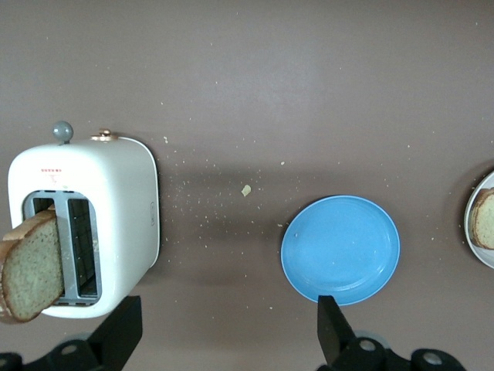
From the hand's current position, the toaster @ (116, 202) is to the left.
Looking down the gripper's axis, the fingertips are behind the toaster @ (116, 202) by 195 millimeters.
